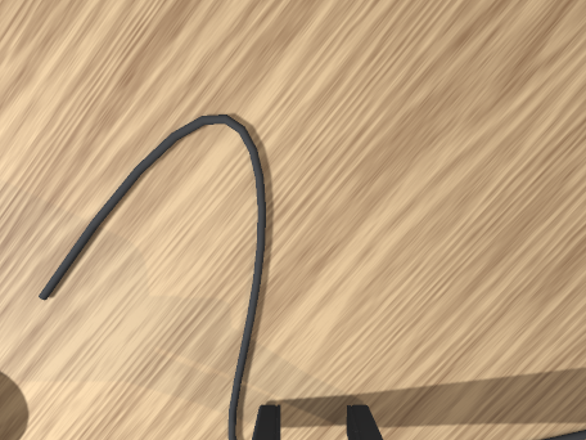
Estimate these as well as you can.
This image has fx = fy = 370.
The distance from the camera to the spot at (392, 211) is 13 cm.
The straight-line distance between the spot at (513, 63) and the spot at (294, 431) is 15 cm.
As far as I can tell, the spot at (513, 63) is 13 cm from the camera.
